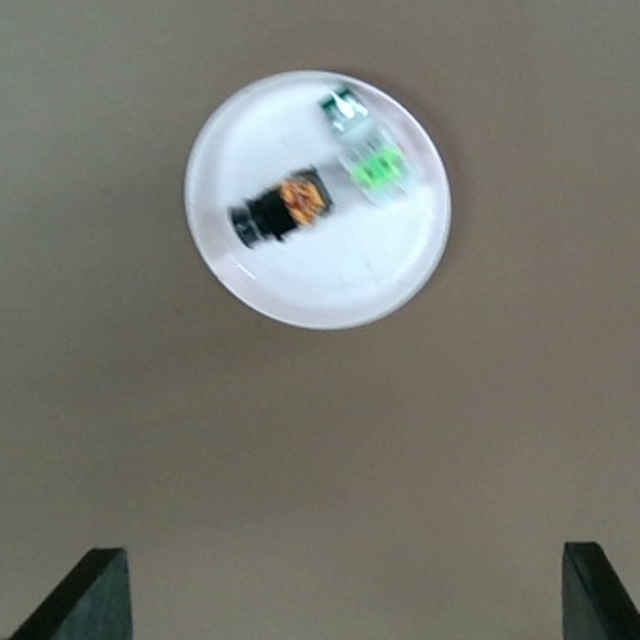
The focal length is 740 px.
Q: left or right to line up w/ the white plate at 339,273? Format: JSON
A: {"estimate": "left"}
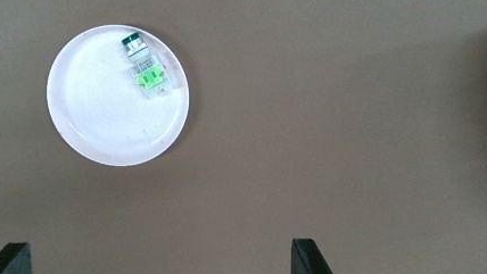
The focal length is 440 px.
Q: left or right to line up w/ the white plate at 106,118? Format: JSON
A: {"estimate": "left"}
